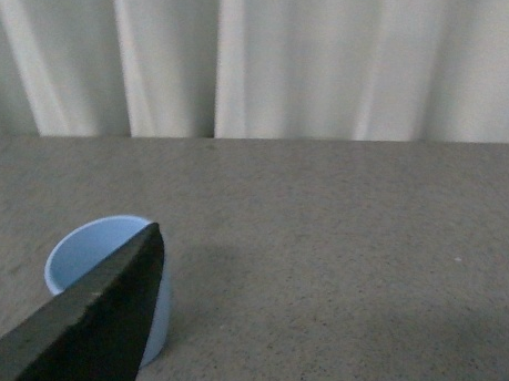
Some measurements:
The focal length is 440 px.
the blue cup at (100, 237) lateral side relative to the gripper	left
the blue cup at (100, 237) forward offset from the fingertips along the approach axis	18.5 centimetres
